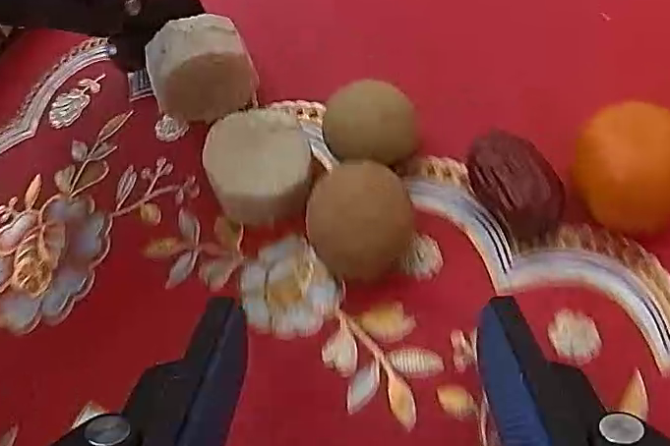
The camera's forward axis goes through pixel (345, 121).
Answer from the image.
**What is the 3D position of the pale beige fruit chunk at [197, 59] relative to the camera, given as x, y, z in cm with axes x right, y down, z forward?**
[-4.3, -2.8, 16.3]

